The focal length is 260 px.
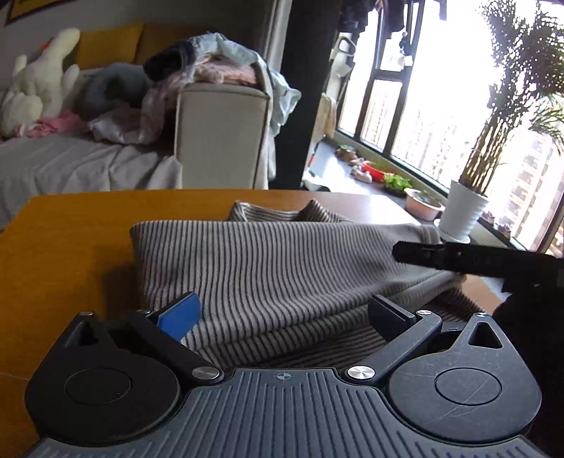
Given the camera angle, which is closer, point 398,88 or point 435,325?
point 435,325

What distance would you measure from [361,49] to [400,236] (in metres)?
3.809

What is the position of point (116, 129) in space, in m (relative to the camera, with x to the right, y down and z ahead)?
(-0.509, -0.316, 0.649)

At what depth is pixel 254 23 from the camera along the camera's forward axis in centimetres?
85.5

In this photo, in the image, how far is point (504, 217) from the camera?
56.21 inches

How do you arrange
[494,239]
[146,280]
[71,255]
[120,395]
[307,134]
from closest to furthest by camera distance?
[120,395], [146,280], [71,255], [307,134], [494,239]

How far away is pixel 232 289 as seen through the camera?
0.480 ft

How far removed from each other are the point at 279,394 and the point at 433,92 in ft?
9.143

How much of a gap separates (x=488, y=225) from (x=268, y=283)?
79.33 inches

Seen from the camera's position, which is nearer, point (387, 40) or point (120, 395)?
point (120, 395)

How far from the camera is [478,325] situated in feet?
0.242

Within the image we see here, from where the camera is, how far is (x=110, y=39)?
839 millimetres

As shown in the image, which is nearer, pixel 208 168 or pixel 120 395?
pixel 120 395

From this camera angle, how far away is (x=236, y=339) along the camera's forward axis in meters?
0.129

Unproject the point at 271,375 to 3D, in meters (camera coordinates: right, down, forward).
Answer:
(-0.003, 0.036, 0.060)

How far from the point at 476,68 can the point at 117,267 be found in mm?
2597

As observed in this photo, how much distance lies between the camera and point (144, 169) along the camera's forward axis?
61.3 centimetres

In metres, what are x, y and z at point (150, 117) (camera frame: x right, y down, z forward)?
(-0.367, -0.320, 0.620)

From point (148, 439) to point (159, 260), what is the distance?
12.9 cm

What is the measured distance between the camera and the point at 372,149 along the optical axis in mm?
2876

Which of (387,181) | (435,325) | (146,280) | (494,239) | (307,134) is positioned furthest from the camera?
(387,181)

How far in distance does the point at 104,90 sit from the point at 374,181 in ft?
7.426

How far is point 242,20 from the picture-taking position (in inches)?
42.62
